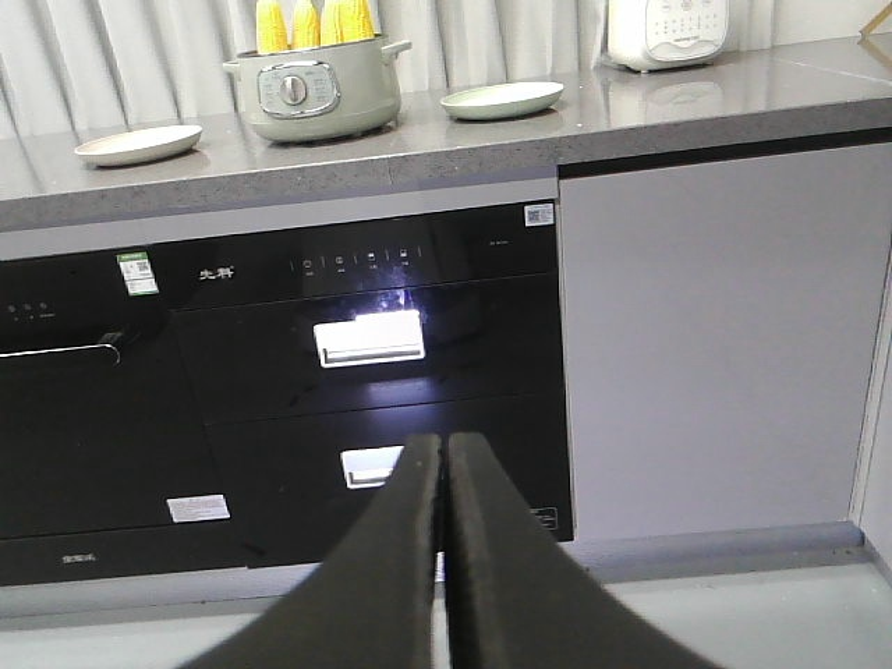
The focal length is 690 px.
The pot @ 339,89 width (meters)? around 0.134 m
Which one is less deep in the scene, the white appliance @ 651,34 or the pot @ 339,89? the pot
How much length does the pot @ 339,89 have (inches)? around 10.1 in
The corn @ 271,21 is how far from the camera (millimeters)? around 1095 mm
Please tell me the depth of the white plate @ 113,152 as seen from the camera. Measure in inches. around 41.2 in
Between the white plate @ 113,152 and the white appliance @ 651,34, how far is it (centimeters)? around 93.0 cm
